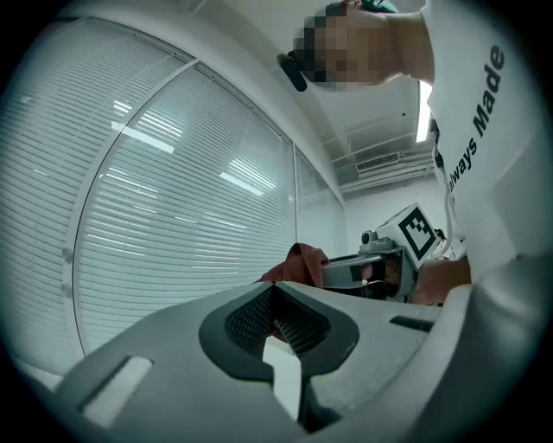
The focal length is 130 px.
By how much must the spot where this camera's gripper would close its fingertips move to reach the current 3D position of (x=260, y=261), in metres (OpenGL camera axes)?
(-0.088, -0.158, -0.535)

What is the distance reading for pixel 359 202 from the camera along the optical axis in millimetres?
2823

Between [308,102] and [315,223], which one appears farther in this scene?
[308,102]

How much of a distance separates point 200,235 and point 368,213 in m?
3.247

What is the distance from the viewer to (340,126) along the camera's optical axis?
1.868m

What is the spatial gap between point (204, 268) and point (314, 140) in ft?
7.067

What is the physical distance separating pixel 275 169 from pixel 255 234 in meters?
0.501

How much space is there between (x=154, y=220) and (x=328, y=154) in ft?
9.794

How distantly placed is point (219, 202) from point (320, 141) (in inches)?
92.61

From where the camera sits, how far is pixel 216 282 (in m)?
0.455

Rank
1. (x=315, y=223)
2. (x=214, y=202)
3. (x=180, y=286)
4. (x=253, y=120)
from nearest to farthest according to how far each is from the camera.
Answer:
1. (x=180, y=286)
2. (x=214, y=202)
3. (x=253, y=120)
4. (x=315, y=223)

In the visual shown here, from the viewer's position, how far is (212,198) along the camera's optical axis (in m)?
0.506

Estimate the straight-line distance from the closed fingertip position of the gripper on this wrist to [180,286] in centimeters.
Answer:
44.2

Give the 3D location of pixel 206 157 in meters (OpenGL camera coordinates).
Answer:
(-0.306, 0.273, -0.500)

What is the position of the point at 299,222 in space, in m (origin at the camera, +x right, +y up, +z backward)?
(0.179, -0.019, -0.995)

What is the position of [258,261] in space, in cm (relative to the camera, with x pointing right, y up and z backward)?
(-8.7, -20.9, -63.6)

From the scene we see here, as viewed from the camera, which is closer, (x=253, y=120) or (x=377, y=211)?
(x=253, y=120)

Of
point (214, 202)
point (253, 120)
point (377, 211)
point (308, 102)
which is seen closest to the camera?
point (214, 202)

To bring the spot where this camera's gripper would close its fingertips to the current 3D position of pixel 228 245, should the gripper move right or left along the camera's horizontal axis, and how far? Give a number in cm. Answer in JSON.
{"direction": "left", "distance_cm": 20.9}

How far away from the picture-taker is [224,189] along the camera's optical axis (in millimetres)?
554

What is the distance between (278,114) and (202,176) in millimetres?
1099

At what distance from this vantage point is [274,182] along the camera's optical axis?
0.846 m

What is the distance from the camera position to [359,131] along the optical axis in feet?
5.952

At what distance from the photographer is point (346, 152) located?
234.3 centimetres

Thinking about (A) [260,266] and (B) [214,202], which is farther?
(A) [260,266]

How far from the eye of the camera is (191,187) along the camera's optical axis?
44.0 centimetres

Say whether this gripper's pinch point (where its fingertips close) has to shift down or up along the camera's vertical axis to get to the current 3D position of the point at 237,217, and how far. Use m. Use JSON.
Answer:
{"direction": "up", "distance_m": 0.066}
